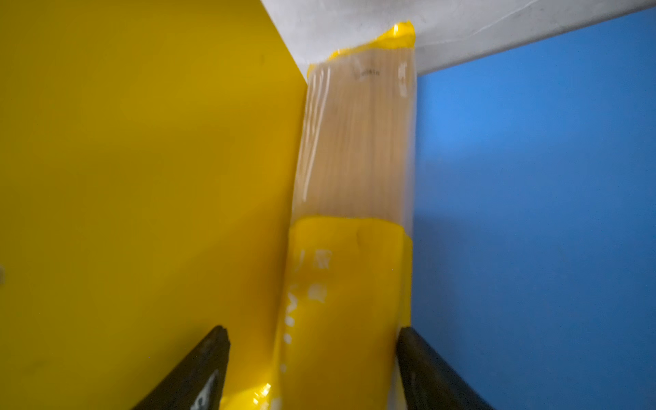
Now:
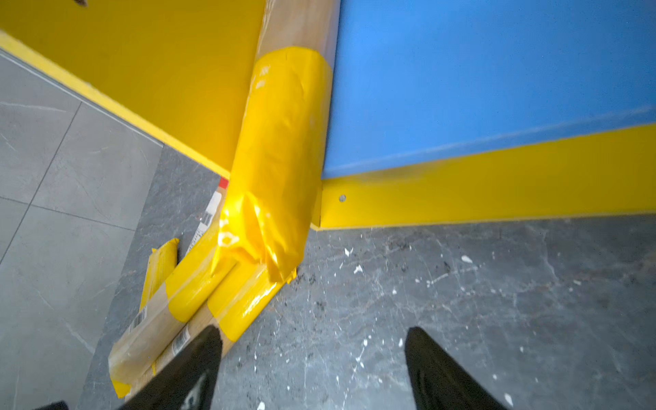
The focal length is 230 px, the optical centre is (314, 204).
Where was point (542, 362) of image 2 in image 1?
out of view
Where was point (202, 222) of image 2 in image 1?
hidden
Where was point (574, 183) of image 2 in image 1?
out of view
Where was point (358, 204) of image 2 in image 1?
hidden
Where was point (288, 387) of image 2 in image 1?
out of view
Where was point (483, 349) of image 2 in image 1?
out of view
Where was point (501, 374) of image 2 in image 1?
out of view
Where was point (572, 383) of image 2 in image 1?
out of view
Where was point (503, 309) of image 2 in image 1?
out of view
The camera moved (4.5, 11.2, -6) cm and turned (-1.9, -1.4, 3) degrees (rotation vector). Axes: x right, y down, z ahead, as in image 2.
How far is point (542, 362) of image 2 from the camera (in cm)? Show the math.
Same point in image 1: out of view, so can't triangulate
Depth by eye ≈ 18.1 cm
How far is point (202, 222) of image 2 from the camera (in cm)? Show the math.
Same point in image 1: hidden, so can't triangulate
Depth by eye ≈ 40.9 cm
